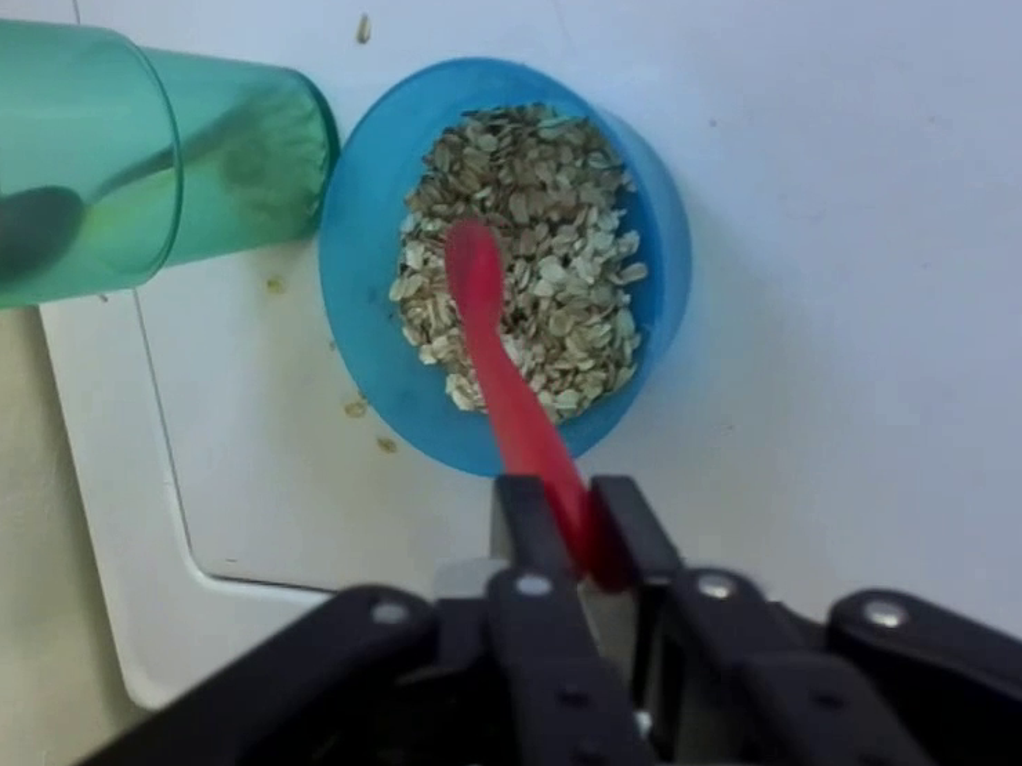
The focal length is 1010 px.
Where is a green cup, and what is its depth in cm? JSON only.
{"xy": [14, 106], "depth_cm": 27.1}
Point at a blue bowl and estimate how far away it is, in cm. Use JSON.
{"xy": [450, 89], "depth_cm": 30.1}
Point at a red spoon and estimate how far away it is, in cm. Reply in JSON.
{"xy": [529, 445], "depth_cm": 17.9}
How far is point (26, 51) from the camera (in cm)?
28.1
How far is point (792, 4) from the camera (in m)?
0.265
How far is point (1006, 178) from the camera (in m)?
0.244
